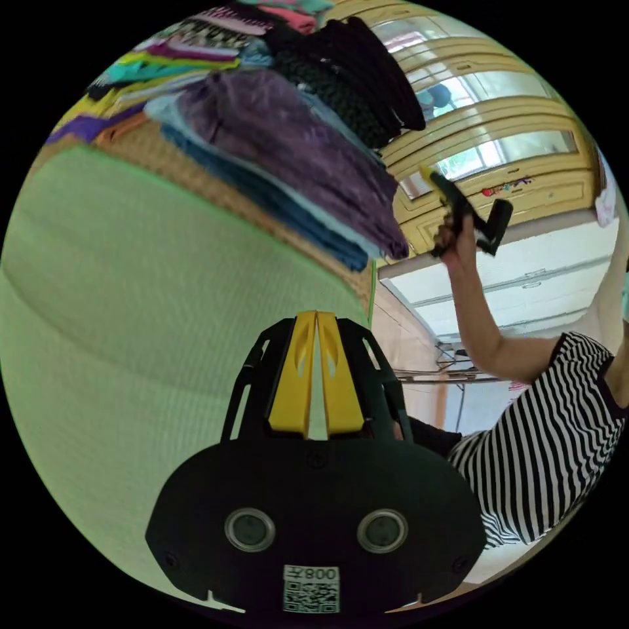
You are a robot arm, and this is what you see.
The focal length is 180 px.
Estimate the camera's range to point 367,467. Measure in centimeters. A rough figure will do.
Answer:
4
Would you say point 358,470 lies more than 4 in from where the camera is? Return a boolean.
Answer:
False
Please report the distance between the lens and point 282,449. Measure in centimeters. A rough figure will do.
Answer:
5
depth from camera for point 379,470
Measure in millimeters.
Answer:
42
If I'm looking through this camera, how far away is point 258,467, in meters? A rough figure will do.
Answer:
0.04
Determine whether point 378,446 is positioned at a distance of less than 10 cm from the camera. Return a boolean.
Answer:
True
